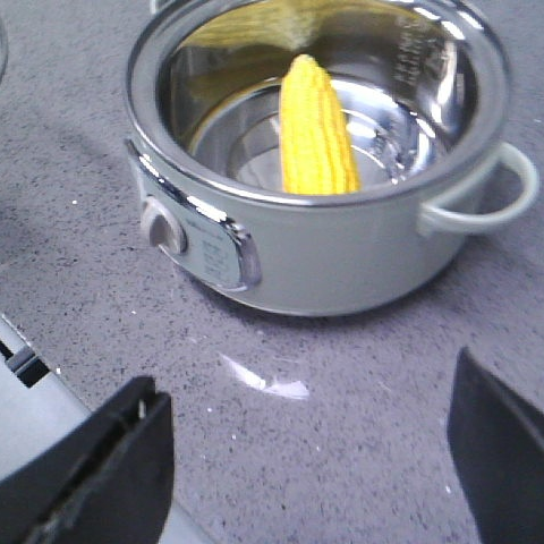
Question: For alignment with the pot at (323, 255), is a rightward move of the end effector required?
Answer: yes

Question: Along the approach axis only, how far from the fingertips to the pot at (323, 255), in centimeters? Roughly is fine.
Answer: approx. 19 centimeters

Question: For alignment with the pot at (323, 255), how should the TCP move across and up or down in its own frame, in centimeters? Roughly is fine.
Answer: 1 centimeter to the right, then 4 centimeters down

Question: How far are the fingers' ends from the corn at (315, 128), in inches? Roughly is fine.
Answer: approx. 11 inches

